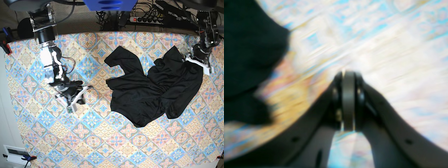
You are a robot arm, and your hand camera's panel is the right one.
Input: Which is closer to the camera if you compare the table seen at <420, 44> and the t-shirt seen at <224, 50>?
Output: the table
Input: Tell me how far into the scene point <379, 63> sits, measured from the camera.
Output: 20.0 centimetres
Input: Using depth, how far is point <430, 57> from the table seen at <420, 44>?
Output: 2.2 centimetres
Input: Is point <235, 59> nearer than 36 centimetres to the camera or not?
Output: yes
